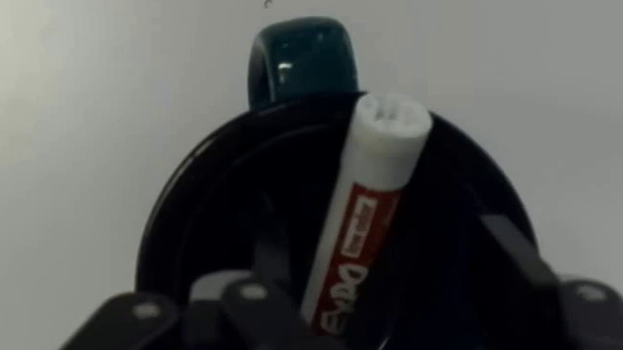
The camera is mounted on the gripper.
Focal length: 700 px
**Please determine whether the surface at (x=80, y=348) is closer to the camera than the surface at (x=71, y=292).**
Yes

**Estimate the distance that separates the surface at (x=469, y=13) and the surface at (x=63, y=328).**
20.3 cm

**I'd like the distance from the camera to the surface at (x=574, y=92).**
29.6 cm

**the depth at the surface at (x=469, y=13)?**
29.3 cm

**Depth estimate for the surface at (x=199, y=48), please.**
27.2 cm

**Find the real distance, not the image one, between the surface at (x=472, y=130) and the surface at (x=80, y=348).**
21.2 cm

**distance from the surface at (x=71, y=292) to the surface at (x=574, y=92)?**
21.5 cm

